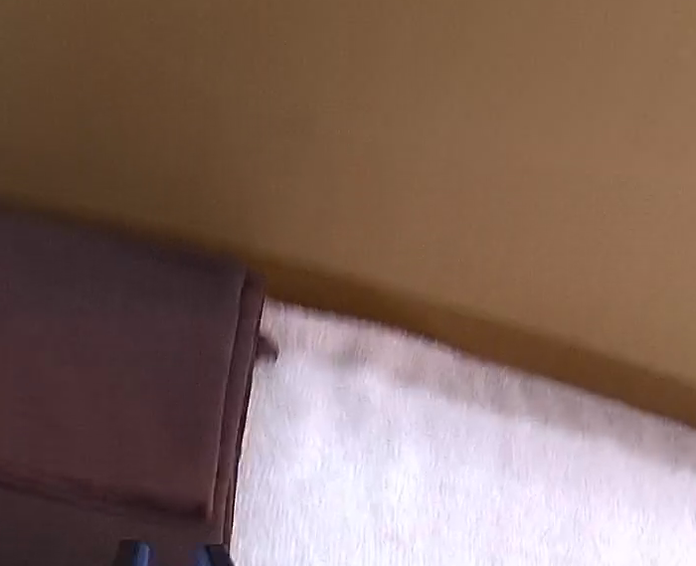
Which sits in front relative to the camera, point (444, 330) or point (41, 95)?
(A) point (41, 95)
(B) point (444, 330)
A

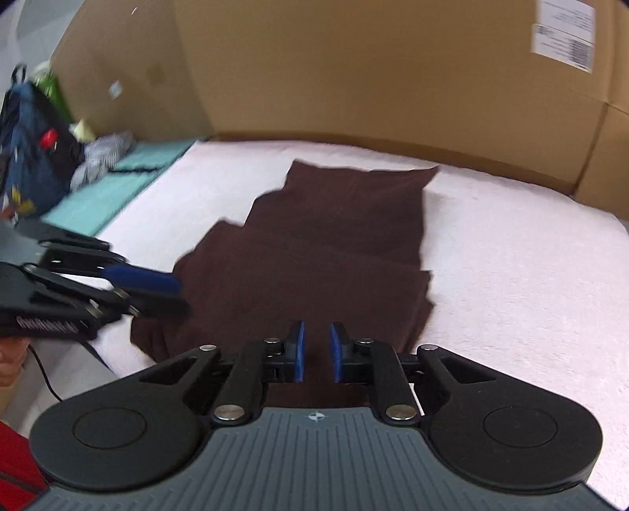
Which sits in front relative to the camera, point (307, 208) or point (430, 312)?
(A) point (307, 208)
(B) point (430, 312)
B

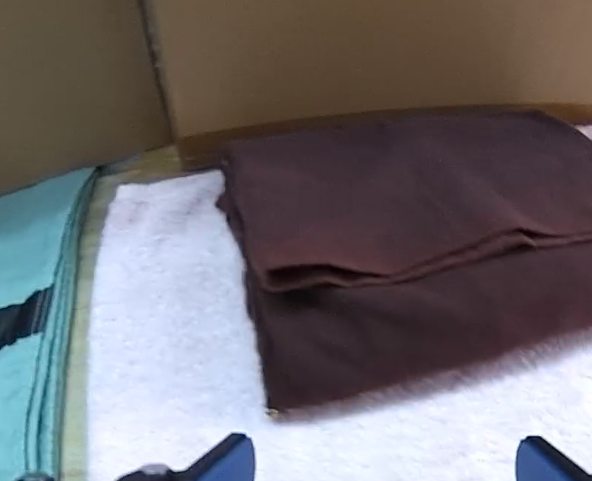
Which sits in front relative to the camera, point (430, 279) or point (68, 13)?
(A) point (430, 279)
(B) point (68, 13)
A

